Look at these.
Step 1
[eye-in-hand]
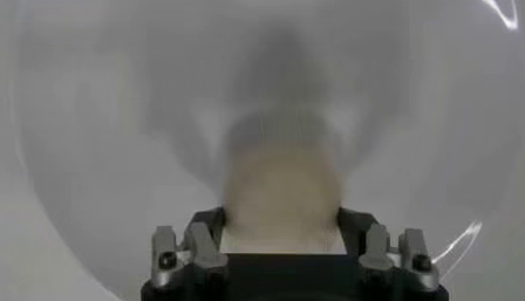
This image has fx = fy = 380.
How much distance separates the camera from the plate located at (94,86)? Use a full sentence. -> From the viewpoint of this photo, the plate located at (94,86) is 8.8 in away.
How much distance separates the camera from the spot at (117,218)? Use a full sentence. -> In this image, the depth of the spot at (117,218) is roughly 9.3 in.
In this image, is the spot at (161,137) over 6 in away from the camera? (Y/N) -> Y.
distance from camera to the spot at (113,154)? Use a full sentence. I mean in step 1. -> Measured from the camera, the spot at (113,154) is 9.2 in away.
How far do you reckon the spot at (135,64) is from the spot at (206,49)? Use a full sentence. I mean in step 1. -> The Euclidean distance from the spot at (135,64) to the spot at (206,49) measures 1.7 in.
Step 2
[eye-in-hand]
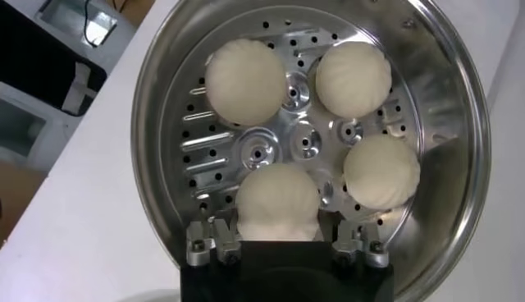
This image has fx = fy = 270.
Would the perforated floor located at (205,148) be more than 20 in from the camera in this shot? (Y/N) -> N.
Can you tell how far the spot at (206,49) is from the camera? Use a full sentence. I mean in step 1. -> Measured from the camera, the spot at (206,49) is 9.3 in away.
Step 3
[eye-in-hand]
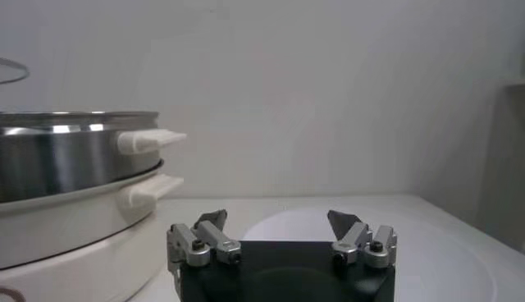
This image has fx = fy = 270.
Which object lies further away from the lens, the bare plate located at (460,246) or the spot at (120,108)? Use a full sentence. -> Of the bare plate located at (460,246) and the spot at (120,108), the camera is farther from the spot at (120,108).
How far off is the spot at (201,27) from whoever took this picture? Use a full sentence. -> The spot at (201,27) appears at a camera distance of 24.6 in.
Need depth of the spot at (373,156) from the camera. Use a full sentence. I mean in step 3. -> The spot at (373,156) has a depth from the camera of 26.6 in.
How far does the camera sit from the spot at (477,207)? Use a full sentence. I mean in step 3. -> Judging by eye, the spot at (477,207) is 27.8 in from the camera.
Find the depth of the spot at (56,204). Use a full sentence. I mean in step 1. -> Judging by eye, the spot at (56,204) is 8.7 in from the camera.
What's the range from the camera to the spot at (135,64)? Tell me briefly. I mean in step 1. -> The spot at (135,64) is at a depth of 9.0 in.
